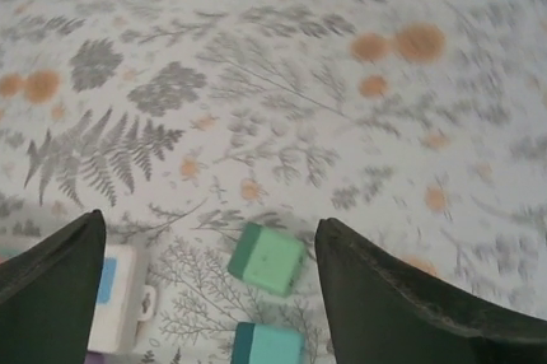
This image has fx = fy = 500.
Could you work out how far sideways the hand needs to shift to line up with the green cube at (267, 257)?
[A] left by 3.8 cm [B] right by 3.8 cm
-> [B] right by 3.8 cm
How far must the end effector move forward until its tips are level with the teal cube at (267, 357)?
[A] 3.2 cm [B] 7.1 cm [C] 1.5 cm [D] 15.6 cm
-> [A] 3.2 cm
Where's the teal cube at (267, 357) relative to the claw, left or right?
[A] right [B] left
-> [A] right
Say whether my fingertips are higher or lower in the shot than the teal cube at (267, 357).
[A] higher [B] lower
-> [A] higher
